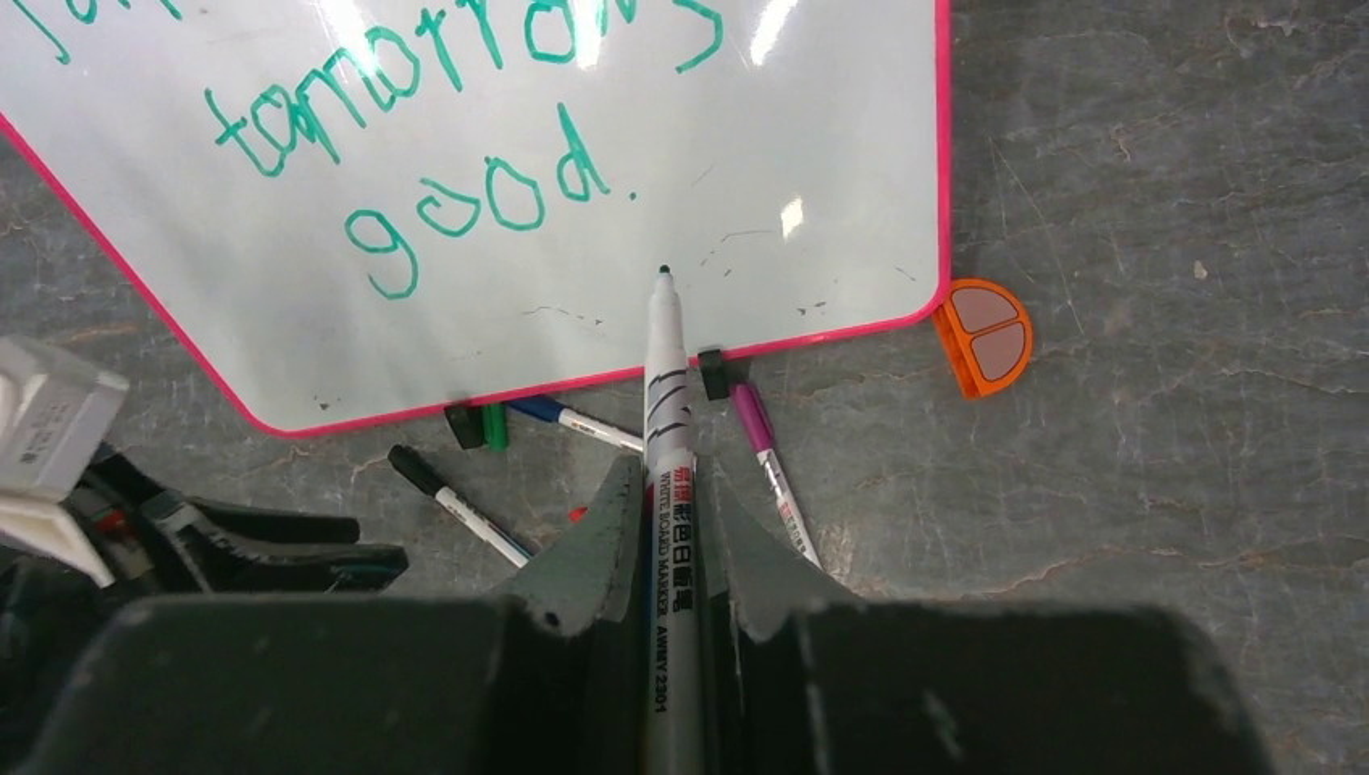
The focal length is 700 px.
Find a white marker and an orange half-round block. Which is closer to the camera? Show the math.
White marker: at (672, 569), depth ~ 10.6 cm
Orange half-round block: at (982, 318), depth ~ 36.8 cm
Comparison: 10.6 < 36.8
Closer to the camera: white marker
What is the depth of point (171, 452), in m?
0.467
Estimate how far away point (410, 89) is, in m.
0.303
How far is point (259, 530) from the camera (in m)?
0.310
